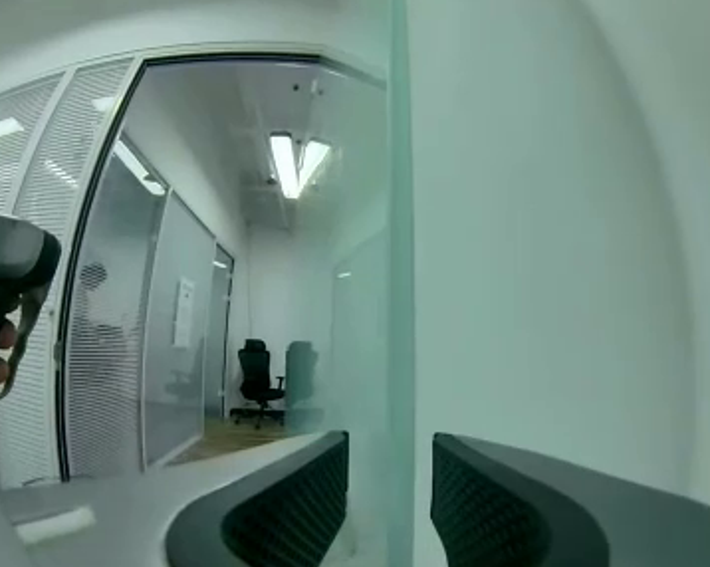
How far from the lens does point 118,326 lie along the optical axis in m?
1.447

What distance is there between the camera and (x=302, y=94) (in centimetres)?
239.9

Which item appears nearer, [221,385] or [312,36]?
[312,36]

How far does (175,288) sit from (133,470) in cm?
127.6

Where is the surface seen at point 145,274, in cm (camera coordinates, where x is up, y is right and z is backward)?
(6.7, -132.4, -172.2)

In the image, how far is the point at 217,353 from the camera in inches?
120.24

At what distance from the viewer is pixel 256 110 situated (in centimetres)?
256.8

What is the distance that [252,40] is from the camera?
0.969 metres

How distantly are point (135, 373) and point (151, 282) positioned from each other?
58.0cm

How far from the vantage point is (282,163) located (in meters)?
2.444

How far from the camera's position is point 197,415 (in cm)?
241.4

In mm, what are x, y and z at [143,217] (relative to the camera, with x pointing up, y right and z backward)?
(415, -1307, -1663)

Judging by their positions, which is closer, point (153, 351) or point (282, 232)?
point (153, 351)

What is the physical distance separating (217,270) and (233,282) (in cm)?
59.9

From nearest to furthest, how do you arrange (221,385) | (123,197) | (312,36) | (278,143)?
(312,36) → (123,197) → (278,143) → (221,385)

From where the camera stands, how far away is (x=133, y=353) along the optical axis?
5.182 ft

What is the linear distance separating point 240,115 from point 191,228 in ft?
3.971

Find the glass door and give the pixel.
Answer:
[397, 197]
